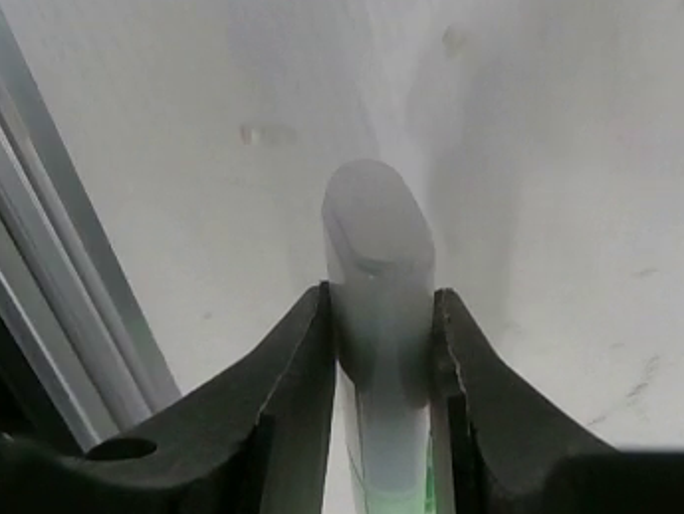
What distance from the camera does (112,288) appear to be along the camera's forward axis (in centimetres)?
23.5

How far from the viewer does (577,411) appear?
212 mm

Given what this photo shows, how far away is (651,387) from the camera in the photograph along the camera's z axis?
0.200m

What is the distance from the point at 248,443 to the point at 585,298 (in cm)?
13.0

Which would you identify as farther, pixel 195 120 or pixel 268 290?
pixel 268 290

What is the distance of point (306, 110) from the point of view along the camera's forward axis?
18.0 cm

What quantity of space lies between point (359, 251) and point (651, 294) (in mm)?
92

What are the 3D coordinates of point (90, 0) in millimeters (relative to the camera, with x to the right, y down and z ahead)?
(-57, -58, 179)

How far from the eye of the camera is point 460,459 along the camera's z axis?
7.2 cm

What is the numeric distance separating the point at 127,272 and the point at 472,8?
128mm

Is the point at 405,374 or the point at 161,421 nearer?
the point at 161,421

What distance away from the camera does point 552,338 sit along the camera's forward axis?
19.9cm

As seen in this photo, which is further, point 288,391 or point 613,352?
point 613,352

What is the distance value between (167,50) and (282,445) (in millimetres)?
126

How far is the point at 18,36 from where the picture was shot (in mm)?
191

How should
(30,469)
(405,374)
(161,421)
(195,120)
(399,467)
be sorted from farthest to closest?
(195,120)
(399,467)
(405,374)
(161,421)
(30,469)

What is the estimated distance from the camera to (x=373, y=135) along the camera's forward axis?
0.585 feet

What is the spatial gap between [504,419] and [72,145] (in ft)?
0.514

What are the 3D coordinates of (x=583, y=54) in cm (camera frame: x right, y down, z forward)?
(4.9, -4.1, 15.2)

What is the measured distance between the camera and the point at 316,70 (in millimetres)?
173

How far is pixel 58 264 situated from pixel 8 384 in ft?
0.207

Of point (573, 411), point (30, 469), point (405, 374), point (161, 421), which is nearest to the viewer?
point (30, 469)

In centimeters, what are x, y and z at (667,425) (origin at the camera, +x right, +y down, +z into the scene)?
(8.9, 4.6, 20.6)
